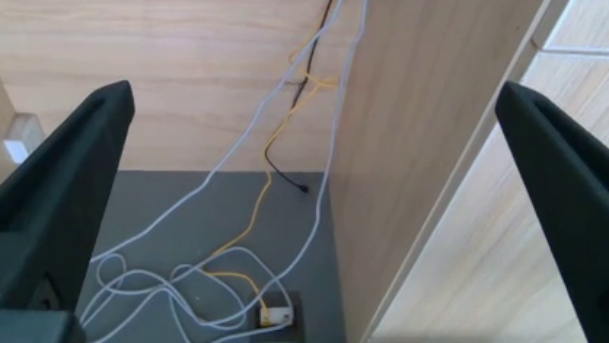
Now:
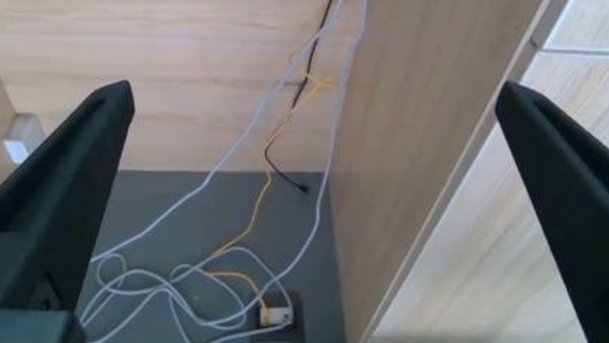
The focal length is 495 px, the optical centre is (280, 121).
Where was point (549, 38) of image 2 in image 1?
[550, 39]
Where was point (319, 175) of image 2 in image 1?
[319, 175]
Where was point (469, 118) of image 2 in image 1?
[469, 119]
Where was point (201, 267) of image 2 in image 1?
[201, 267]
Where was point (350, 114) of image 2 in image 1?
[350, 114]
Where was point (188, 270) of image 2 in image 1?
[188, 270]
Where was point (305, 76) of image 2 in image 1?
[305, 76]
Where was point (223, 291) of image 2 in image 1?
[223, 291]
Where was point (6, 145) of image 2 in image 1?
[6, 145]
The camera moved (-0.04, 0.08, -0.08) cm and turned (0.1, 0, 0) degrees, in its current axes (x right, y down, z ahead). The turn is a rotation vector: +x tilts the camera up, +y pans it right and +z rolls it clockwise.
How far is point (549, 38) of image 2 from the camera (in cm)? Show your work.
Match in image 1: (550, 39)
Lens distortion: small
Corrected for the turn = (550, 39) rotated by (-0.1, 0, 0) degrees = (550, 40)
Shift in y = 40 − 38 = 2 px, too small to triangulate
Depth ≈ 36.4 cm
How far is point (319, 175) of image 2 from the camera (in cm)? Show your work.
Match in image 1: (319, 175)
Lens distortion: small
Corrected for the turn = (319, 175) rotated by (-0.1, 0, 0) degrees = (319, 176)
Shift in y = 176 − 175 = 1 px, too small to triangulate
Depth ≈ 120.5 cm
